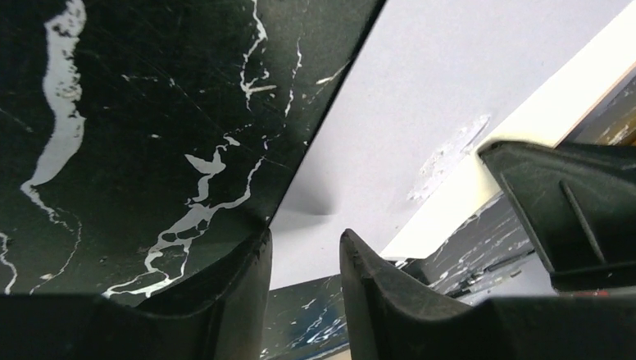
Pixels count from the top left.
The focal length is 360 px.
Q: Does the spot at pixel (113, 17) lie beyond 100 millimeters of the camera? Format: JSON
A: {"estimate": false}
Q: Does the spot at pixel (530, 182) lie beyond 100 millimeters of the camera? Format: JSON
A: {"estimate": true}
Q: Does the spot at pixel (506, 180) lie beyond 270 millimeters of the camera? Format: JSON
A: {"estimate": false}
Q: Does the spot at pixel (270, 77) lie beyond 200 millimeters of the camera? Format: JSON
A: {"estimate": false}
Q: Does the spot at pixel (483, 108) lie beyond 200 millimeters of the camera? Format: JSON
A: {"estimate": false}
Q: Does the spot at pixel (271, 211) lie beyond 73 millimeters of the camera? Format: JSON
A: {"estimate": true}
